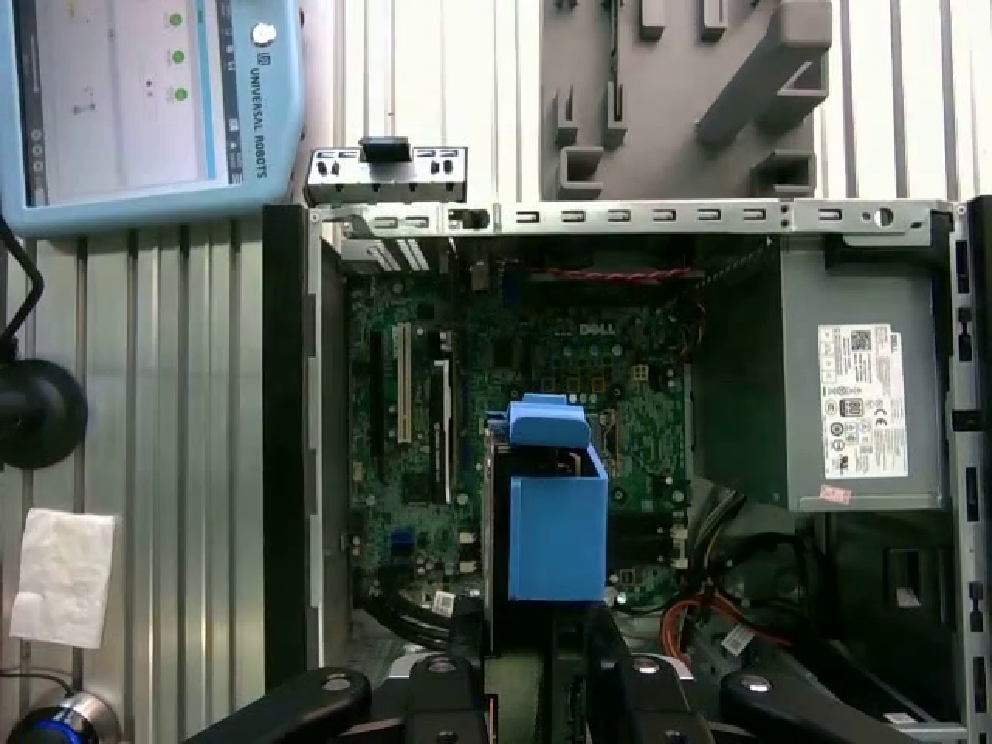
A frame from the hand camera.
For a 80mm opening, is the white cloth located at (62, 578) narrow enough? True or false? True
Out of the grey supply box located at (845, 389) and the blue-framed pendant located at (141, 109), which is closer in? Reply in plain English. the grey supply box
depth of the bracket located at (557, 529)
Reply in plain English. Looks like 126mm.
